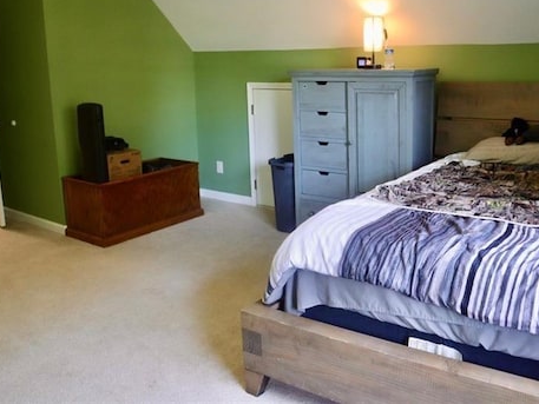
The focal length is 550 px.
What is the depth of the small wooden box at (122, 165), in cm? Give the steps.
Edges: (107, 163), (142, 163)
Physical span ~ 26.6 cm
Apparent span = 142 - 107 = 35 px
Depth = focal length * physical span / apparent span = 550 * 26.6 / 35 = 418.0 cm
